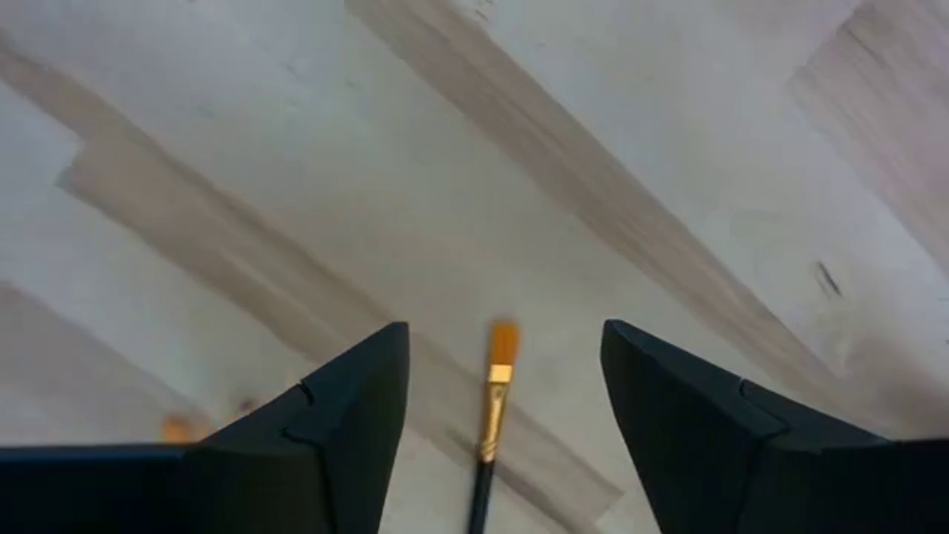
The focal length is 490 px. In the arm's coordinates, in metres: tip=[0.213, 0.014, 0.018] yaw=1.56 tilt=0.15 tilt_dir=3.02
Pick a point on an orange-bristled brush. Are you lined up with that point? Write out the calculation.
Orange-bristled brush: at (506, 333)
Going straight down, the gripper lands at: (507, 306)
Gap right in the picture ≈ 0.000 m
Gap up in the picture ≈ -0.008 m
Picture right, in the arm's axes = (cos(yaw), sin(yaw)) = (cos(1.56), sin(1.56)) = (0.011, 1.000)
Picture up, in the arm's axes = (-sin(yaw), cos(yaw)) = (-1.000, 0.011)
Move = gap right × picture right + gap up × picture up = 0.000 × (0.011, 1.000) + (-0.008) × (-1.000, 0.011) = (0.008, 0.000) m
New position = tip + move = (0.213, 0.014) + (0.008, 0.000) = (0.221, 0.014) m
Length of the move = √(0.008² + 0.000²) = 0.008 m
Lined up (within 0.02 m)? 0.008 < 0.02, so yes
